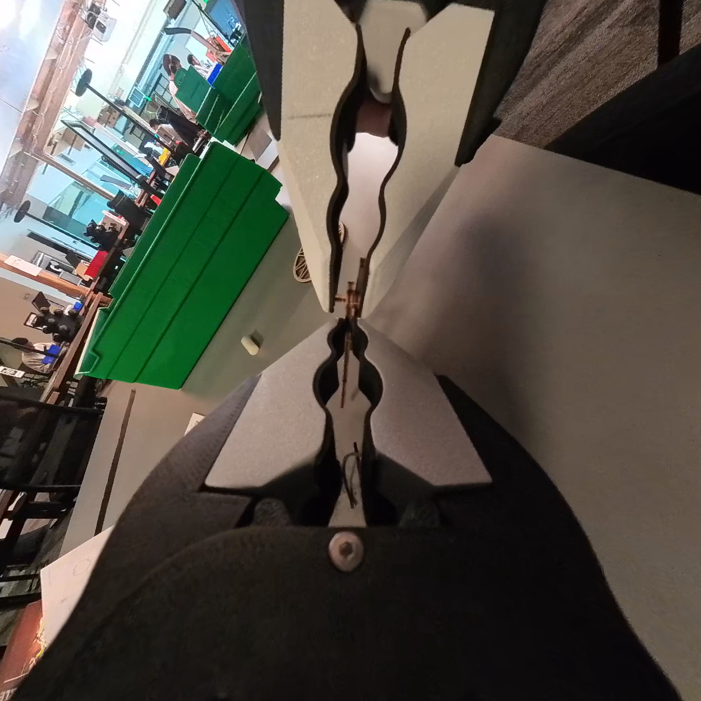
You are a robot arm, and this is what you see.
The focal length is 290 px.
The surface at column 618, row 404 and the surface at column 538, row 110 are 1423 mm apart.
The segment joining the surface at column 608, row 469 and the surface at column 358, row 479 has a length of 103 mm.
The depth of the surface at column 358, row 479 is 154 mm.
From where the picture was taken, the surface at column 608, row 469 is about 95 mm away.
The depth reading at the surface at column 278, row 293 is 299 mm.
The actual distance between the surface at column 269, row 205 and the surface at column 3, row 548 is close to 2349 mm.
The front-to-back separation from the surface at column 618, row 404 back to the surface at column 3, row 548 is 1397 mm.
